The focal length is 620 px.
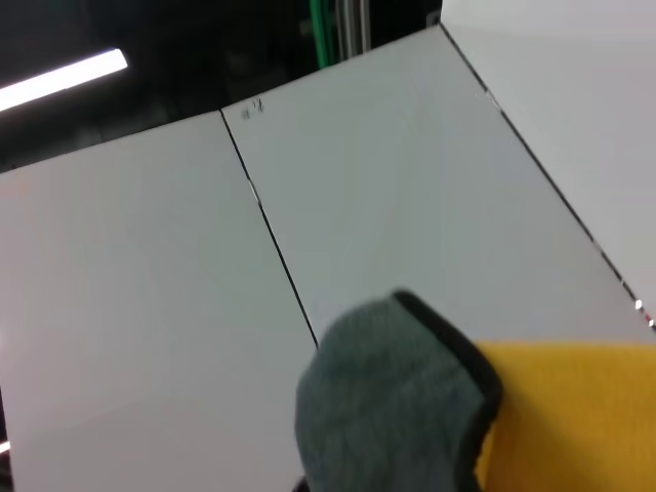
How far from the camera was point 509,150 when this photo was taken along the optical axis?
0.873 metres

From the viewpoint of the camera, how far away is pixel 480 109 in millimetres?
910

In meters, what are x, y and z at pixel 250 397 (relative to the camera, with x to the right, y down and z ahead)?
(-0.101, 0.179, 0.744)

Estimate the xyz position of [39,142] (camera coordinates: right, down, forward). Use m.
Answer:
(-1.087, -0.385, 2.307)

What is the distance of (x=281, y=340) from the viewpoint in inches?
30.36

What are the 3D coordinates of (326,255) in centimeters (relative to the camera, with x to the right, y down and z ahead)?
(-1.1, 1.1, 82.1)

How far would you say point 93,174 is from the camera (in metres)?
0.907

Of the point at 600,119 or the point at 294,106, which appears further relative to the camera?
the point at 294,106

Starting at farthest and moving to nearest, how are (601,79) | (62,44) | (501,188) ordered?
(62,44) > (501,188) > (601,79)

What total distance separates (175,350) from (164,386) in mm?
46

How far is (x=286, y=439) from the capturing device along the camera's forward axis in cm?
72.0

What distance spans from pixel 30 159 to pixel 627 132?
2197 millimetres

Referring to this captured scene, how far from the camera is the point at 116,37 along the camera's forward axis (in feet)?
7.219

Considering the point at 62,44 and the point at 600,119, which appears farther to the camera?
the point at 62,44

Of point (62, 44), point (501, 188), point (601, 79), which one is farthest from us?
point (62, 44)

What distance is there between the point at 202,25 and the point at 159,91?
11.76 inches

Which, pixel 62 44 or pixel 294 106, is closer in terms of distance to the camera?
pixel 294 106

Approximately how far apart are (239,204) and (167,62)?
1615mm

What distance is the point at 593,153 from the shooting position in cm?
73.8

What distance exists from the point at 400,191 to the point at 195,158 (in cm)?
30.4

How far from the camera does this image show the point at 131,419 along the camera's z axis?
741 mm

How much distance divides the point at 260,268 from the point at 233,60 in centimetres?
167.7

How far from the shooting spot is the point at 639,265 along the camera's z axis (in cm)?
72.8
